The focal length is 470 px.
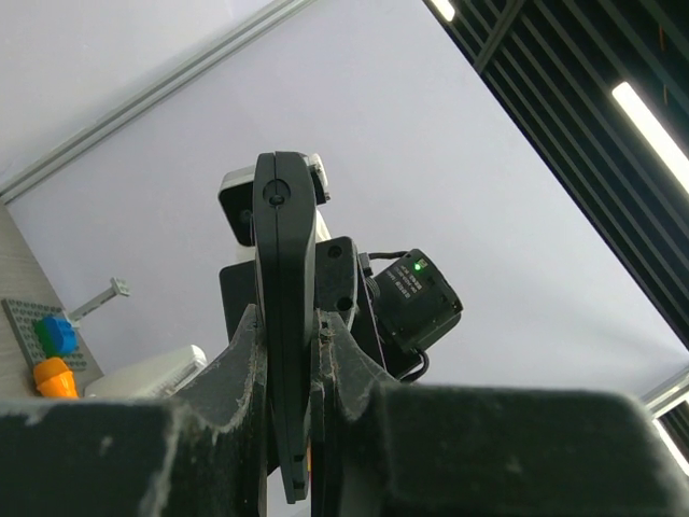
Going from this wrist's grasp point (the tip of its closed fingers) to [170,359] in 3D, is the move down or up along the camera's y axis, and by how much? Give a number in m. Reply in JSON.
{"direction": "down", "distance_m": 0.145}

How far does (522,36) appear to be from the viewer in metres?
2.62

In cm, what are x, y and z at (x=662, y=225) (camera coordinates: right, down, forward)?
(163.3, -16.9, 251.5)

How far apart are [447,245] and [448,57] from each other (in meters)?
0.38

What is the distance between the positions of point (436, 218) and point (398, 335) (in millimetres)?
630

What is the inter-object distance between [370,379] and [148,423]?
60mm

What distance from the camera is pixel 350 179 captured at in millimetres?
918

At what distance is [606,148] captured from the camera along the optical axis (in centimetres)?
259.6

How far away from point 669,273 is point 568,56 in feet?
4.25

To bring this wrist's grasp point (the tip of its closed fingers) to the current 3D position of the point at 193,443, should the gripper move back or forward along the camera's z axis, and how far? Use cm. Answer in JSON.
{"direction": "back", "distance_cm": 11.1}

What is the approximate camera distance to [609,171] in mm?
2663

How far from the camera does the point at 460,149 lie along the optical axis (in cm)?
93.0

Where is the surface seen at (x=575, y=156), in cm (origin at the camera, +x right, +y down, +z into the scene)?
(134.1, -59.4, 281.6)

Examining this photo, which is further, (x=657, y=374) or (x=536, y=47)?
(x=536, y=47)

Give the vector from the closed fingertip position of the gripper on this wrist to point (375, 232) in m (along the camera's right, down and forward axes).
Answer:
(0.073, -0.070, 0.761)

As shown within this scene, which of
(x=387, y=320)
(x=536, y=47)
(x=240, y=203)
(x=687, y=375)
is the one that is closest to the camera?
(x=240, y=203)

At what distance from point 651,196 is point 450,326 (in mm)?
2704

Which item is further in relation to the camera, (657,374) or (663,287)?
(663,287)

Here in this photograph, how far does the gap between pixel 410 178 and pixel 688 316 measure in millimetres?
2592

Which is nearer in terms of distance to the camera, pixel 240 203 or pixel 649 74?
pixel 240 203

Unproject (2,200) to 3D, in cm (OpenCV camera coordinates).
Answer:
(-67.4, -11.4, 85.8)

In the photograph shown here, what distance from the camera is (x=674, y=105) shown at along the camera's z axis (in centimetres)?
214.7

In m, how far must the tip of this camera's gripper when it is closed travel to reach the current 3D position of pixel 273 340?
0.03

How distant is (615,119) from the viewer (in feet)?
7.98

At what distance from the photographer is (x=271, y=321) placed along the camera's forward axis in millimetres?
111

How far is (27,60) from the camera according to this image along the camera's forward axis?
66.7 centimetres

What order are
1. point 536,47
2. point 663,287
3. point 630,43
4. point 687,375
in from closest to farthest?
point 687,375 < point 630,43 < point 536,47 < point 663,287
